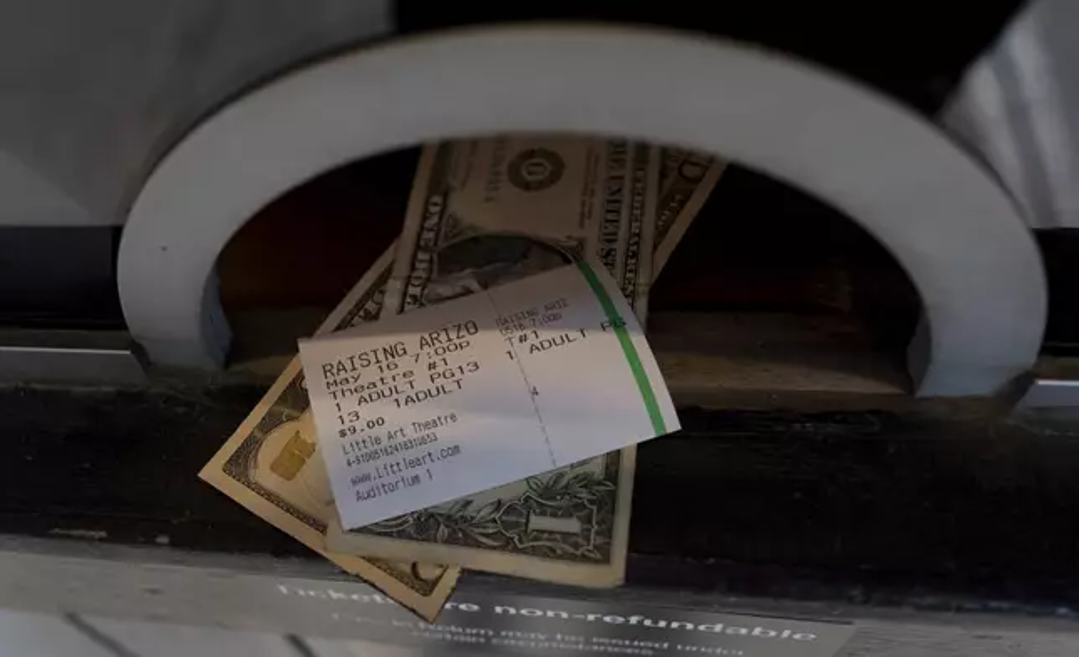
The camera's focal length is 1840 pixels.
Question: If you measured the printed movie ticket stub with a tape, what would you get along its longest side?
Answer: 8.1 cm

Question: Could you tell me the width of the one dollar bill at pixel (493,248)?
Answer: 6.4 cm

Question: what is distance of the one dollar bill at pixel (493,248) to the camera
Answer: 47.3 cm

